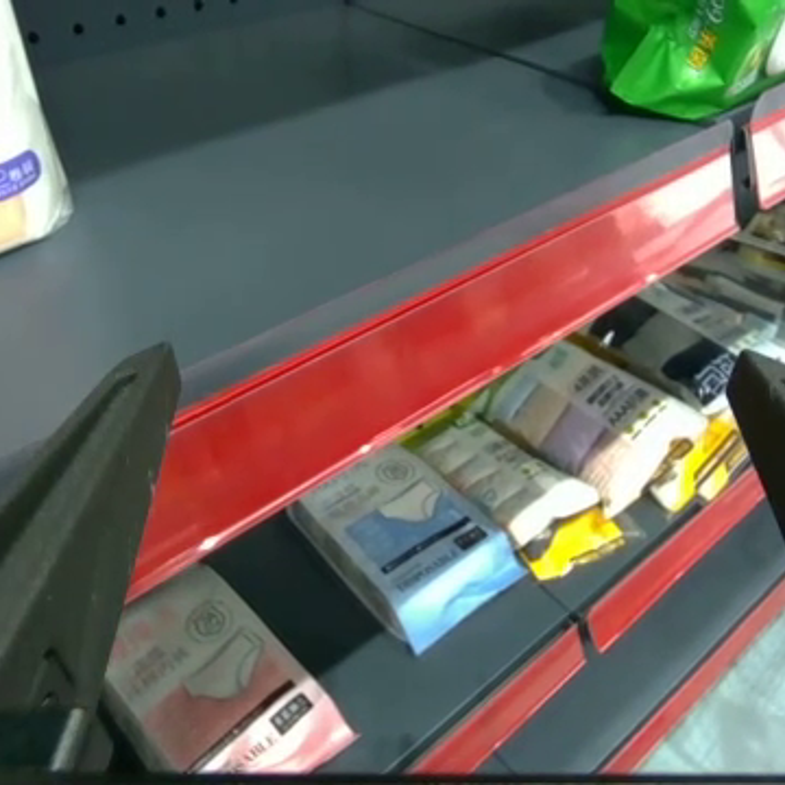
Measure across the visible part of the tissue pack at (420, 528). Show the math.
Actual span ≈ 12.7 cm
Edge pixels: (352, 586), (460, 495)
Span in the image = √((460 - 352)² + (586 - 495)²) = 141 px
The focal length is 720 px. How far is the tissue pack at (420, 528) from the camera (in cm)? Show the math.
Depth = focal length × actual span / span in the image = 720 × 12.7 / 141 = 64.9 cm
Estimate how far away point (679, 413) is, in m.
0.67
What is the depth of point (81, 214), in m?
0.28
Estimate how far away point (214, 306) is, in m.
0.23
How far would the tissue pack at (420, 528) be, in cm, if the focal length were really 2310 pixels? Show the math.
Depth = focal length × actual span / span in the image = 2310 × 12.7 / 141 = 208.1 cm
